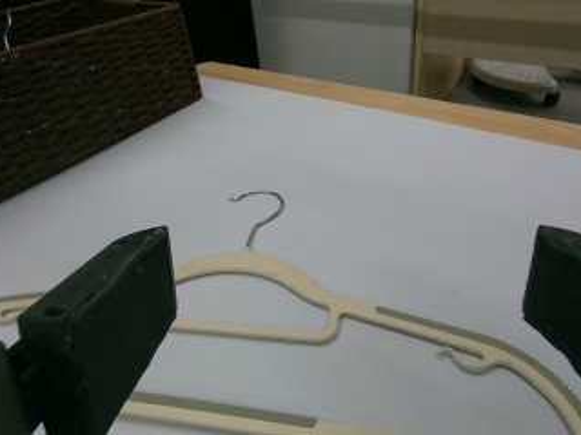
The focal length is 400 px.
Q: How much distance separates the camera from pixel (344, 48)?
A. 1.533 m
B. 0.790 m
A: A
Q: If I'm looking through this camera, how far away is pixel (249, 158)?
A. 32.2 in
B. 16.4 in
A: B
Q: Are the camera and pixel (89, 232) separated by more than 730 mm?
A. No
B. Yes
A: A
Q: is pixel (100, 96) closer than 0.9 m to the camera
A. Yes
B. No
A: A
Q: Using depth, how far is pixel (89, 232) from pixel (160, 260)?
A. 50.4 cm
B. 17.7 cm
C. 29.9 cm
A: C
